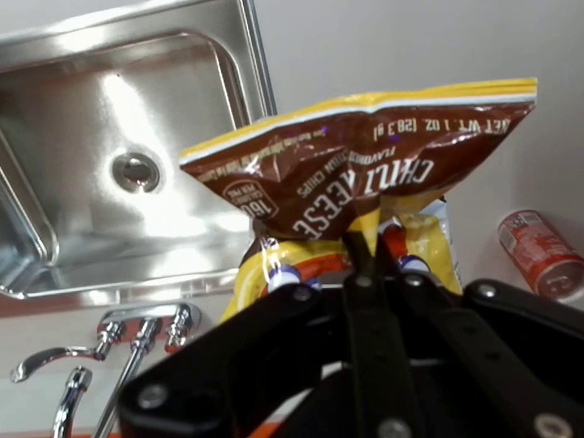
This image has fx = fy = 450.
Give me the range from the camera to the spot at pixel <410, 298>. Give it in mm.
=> It's about 121 mm away.
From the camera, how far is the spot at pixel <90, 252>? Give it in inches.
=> About 26.4 in.
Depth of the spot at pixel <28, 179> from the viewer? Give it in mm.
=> That's 635 mm.
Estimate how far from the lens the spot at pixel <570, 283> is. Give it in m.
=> It's 0.467 m away.
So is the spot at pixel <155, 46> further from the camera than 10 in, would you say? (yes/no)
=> yes
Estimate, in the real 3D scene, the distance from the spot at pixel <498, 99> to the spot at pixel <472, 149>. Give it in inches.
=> Approximately 0.7 in.
